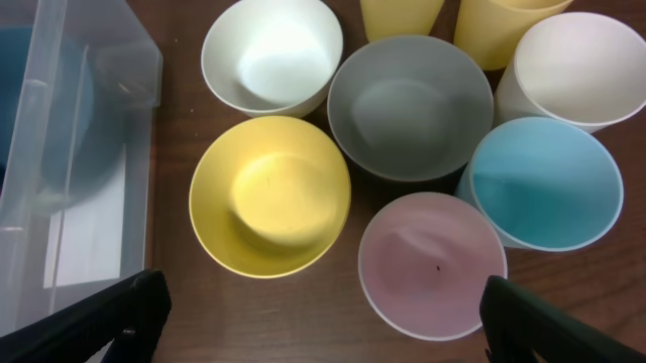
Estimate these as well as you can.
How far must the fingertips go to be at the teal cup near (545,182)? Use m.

0.207 m, roughly.

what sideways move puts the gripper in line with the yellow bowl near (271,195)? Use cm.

4.3 cm left.

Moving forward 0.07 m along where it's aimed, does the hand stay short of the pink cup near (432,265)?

yes

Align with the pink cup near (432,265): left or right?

Right, that's it.

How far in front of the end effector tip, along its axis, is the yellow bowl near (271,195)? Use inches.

Looks like 6.9 in.

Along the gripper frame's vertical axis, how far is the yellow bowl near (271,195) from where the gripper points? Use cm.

Move the gripper 5.6 cm down.

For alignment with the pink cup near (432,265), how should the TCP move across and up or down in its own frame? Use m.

Go 0.084 m right and 0.090 m down.

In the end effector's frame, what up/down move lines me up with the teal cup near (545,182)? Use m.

It's 0.024 m down in the gripper's frame.

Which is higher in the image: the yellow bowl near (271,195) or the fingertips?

The yellow bowl near (271,195) is higher in the image.

